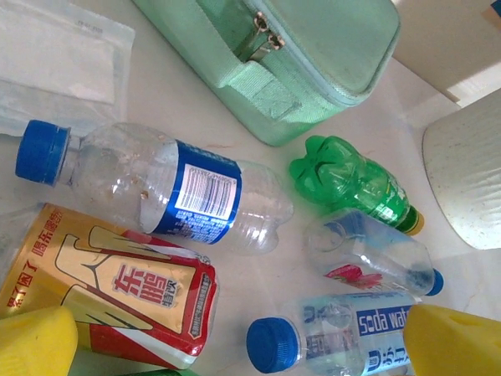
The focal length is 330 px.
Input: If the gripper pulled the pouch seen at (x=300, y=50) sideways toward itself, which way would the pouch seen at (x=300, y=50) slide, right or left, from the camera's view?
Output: left
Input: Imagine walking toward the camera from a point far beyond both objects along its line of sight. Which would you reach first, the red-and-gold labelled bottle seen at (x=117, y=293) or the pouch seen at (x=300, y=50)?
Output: the pouch
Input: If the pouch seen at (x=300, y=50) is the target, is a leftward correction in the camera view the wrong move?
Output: yes
